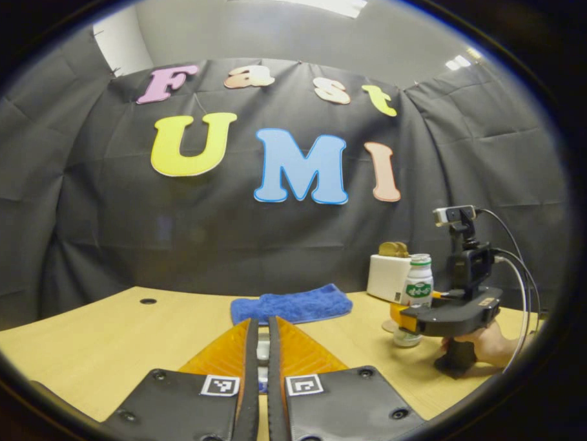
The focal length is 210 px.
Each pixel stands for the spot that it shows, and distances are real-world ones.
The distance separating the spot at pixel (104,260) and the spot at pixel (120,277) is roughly 10 centimetres.
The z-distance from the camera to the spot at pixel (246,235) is 72 centimetres.
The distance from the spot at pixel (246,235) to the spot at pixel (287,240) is 15 centimetres.
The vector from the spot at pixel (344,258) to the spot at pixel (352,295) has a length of 17 centimetres.
